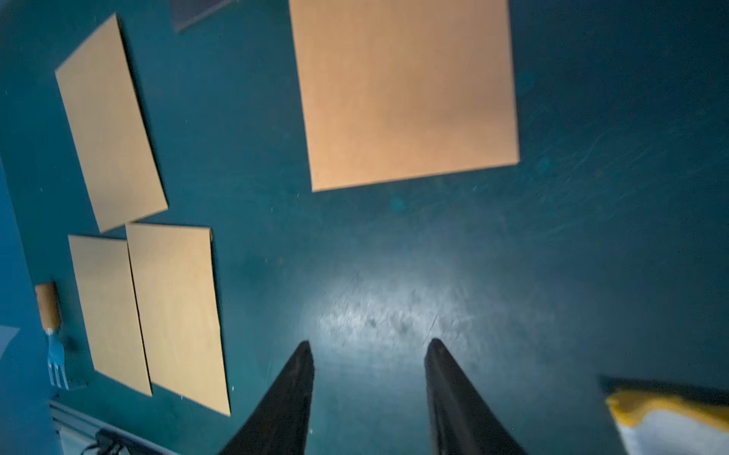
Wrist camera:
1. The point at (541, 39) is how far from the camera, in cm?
Approx. 16.8 centimetres.
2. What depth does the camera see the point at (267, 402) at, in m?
Approx. 0.072 metres.
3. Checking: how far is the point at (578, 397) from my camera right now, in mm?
Approx. 185 millimetres.
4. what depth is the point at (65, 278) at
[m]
Approx. 0.470 metres.
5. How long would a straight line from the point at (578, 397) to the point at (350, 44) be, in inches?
Approx. 12.1 inches.
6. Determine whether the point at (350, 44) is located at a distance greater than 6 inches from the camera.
Yes.
